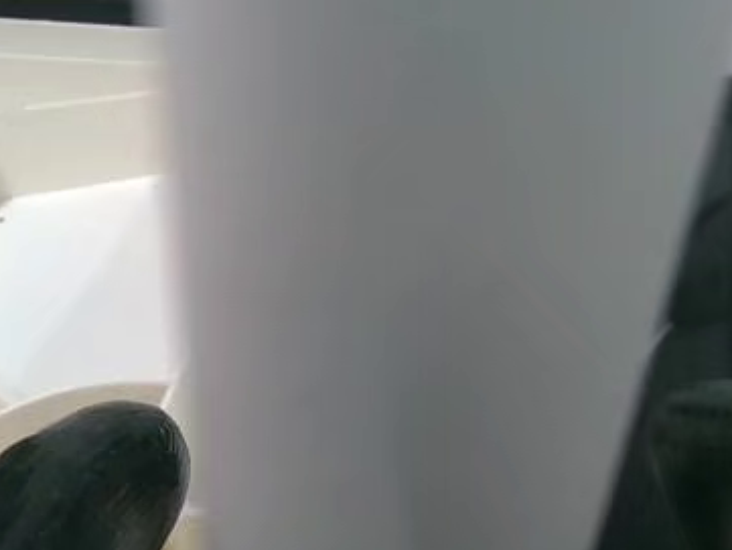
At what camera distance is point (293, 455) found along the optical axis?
8.1cm

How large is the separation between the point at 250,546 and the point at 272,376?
23mm

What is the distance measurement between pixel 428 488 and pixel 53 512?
3.4cm

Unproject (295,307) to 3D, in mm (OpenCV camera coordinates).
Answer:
(-7, 3, 75)

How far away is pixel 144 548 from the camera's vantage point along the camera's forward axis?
2.94 inches

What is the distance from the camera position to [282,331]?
0.076 m

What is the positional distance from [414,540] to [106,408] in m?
0.034

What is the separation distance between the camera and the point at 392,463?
0.254 ft

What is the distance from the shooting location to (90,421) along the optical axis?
0.078m

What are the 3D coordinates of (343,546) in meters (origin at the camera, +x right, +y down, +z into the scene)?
(-0.002, 0.027, 0.081)

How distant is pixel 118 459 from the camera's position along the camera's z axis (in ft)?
0.234

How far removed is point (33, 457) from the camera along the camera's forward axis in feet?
0.237

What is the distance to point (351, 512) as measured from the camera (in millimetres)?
79

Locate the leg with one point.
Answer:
(432,272)
